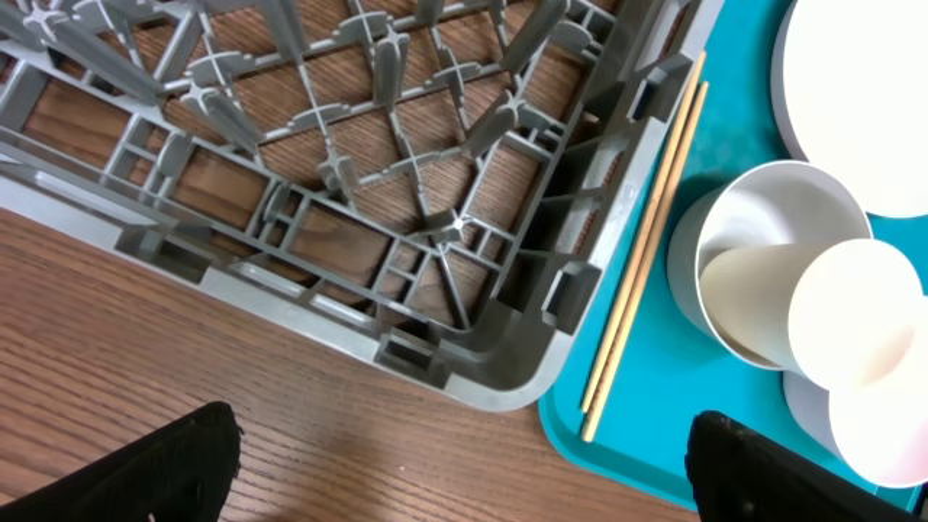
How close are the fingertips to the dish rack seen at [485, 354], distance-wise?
Something like 13.2 cm.

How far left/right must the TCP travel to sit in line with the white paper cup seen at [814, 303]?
About 16.6 cm to the right.

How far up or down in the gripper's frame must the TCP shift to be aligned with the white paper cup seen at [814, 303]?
Move 4.3 cm down.

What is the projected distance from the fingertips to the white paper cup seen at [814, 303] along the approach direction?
About 12.0 cm along the axis.

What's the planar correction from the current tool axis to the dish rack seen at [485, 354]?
You'd move 1.0 cm to the right and 6.7 cm down.

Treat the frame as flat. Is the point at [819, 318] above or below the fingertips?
The point at [819, 318] appears above the fingertips in the frame.

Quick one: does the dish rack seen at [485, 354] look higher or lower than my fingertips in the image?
The dish rack seen at [485, 354] is higher in the image.

